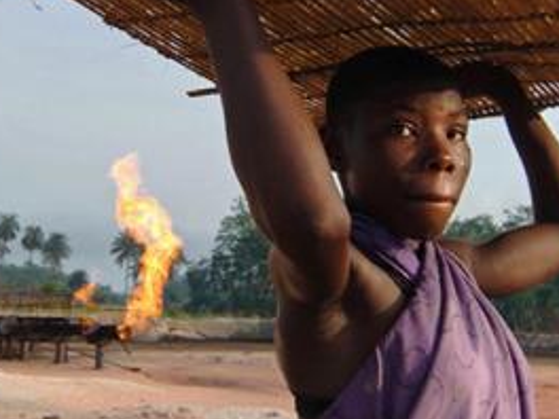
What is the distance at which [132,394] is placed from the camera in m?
18.7

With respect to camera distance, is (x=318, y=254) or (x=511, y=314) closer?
(x=318, y=254)

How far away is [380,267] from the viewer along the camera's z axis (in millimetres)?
1754

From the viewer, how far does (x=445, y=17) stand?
2241 mm

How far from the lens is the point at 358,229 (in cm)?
182

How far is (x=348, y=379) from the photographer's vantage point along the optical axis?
66.1 inches

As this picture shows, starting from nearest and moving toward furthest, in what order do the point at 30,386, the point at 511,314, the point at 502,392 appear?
the point at 502,392
the point at 30,386
the point at 511,314

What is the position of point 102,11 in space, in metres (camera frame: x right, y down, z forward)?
(-0.43, -0.48, 2.31)

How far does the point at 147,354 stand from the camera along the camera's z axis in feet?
112

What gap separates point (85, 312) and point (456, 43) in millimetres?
40602

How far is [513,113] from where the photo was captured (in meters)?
2.65

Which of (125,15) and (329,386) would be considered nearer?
(329,386)

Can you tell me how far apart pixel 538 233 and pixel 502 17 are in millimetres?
564

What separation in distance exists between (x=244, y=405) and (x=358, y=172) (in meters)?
16.6

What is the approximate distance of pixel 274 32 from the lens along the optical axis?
7.70ft

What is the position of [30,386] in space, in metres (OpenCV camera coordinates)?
(-4.54, 3.22, 17.61)

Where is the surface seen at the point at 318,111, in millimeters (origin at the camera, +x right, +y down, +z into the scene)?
(114, -293, 2886)

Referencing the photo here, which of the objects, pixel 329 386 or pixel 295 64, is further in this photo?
pixel 295 64

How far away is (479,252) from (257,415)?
12.9m

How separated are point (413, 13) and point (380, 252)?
69 cm

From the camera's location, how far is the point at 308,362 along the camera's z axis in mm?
1668

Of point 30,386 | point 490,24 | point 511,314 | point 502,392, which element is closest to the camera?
point 502,392

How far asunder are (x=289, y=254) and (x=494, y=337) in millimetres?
537
